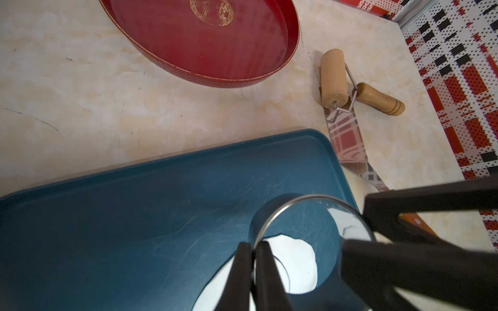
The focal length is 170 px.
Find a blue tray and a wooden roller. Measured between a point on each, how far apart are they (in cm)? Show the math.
Blue tray: at (122, 239), depth ≈ 16.6 cm
Wooden roller: at (334, 94), depth ≈ 28.1 cm
Difference across the image ≈ 30.6 cm
Depth difference = 28.1 - 16.6 = 11.5 cm
Distance = sqrt(difference across the image^2 + depth difference^2) = sqrt(30.6^2 + 11.5^2) = 32.7 cm
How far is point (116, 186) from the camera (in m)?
0.176
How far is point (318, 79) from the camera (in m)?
0.327
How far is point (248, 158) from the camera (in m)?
0.230
